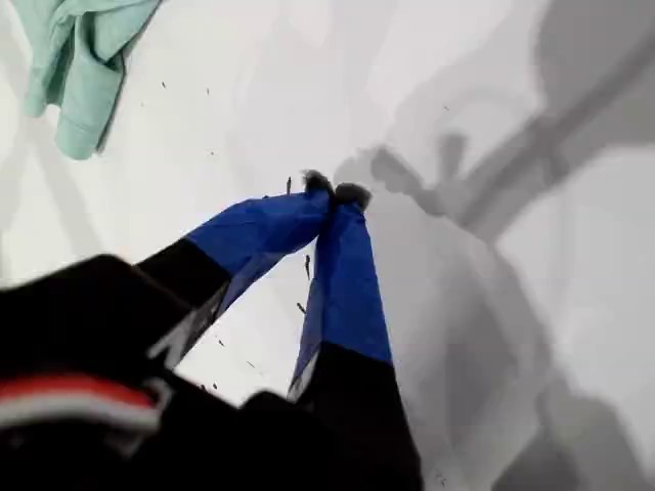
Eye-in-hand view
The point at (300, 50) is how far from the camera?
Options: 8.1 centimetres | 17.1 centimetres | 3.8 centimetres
17.1 centimetres
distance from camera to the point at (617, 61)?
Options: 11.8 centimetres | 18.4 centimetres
11.8 centimetres
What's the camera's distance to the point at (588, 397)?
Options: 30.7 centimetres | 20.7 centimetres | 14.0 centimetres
14.0 centimetres
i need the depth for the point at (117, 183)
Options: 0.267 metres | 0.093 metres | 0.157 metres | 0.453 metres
0.267 metres
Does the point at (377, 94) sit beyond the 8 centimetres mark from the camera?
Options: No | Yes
Yes
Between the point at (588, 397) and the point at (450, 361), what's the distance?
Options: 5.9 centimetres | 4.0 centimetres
4.0 centimetres
